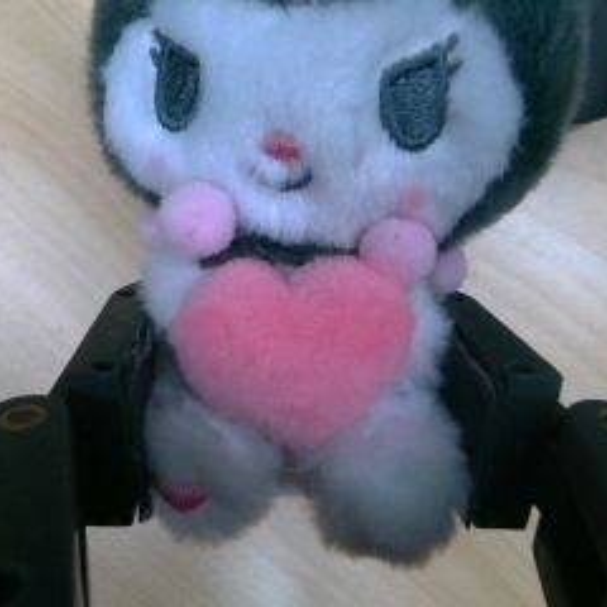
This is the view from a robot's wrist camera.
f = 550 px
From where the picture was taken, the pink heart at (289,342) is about 60mm away.
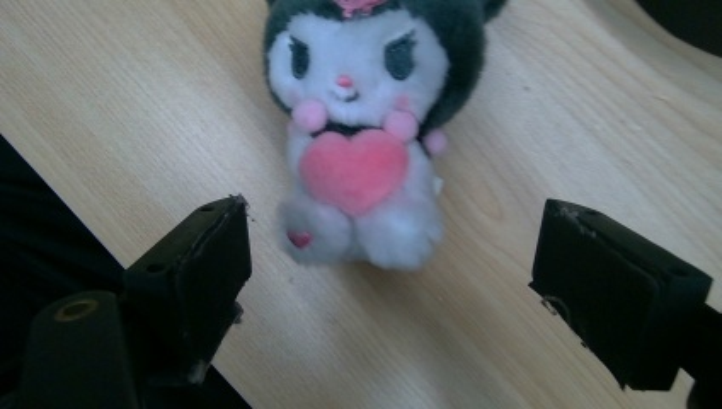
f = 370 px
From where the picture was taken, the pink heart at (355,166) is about 102mm away.
